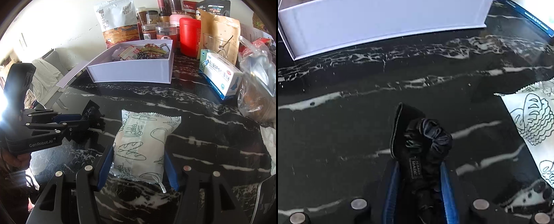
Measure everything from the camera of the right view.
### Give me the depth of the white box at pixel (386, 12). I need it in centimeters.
roughly 17.5 cm

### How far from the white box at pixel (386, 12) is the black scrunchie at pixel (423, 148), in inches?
roughly 5.1 in

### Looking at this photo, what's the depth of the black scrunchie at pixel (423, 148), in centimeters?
roughly 12.4 cm

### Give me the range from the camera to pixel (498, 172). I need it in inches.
roughly 5.7 in

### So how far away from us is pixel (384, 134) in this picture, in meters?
roughly 0.152 m

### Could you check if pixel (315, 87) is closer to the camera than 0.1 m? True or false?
false

